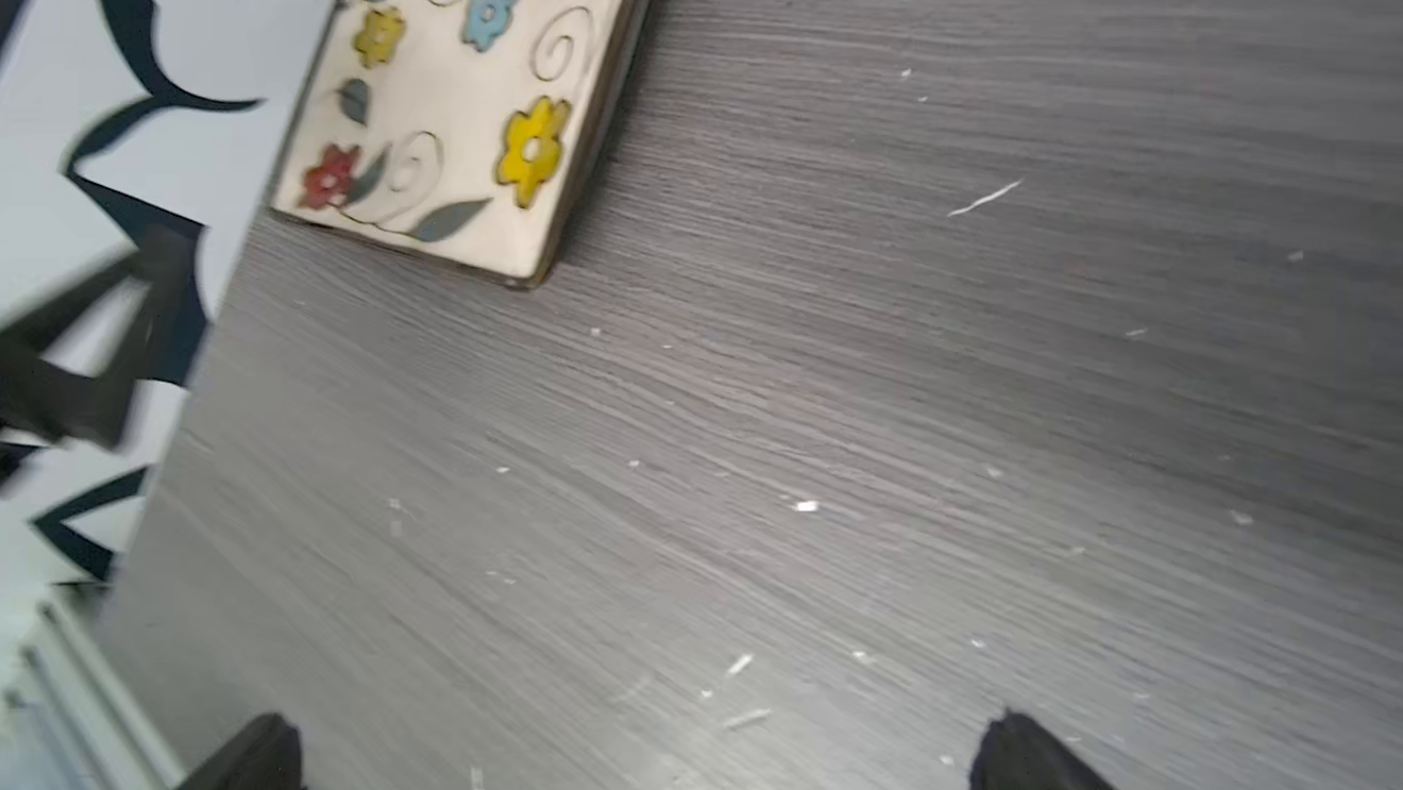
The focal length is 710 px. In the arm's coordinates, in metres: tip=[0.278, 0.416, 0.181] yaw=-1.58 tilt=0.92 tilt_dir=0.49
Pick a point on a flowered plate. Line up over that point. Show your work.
Flowered plate: pixel (452, 118)
Where the gripper would land: (909, 648)
Gap right in the picture ≈ -0.184 m
Gap up in the picture ≈ 0.226 m
Picture right, in the arm's axes = (cos(yaw), sin(yaw)) = (cos(-1.58), sin(-1.58)) = (-0.009, -1.000)
Picture up, in the arm's axes = (-sin(yaw), cos(yaw)) = (1.000, -0.009)
Move = gap right × picture right + gap up × picture up = -0.184 × (-0.009, -1.000) + 0.226 × (1.000, -0.009) = (0.228, 0.182) m
New position = tip + move = (0.278, 0.416) + (0.228, 0.182) = (0.506, 0.598) m
Length of the move = √(0.228² + 0.182²) = 0.292 m
Lined up before the move (within 0.02 m)? 0.292 ≥ 0.02, so no
